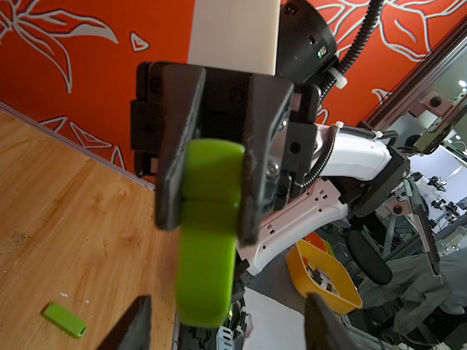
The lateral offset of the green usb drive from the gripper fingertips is 23.0 cm left.
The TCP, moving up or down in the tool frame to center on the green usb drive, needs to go 25.2 cm down.
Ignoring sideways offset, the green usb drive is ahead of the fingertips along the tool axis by 16.9 cm.
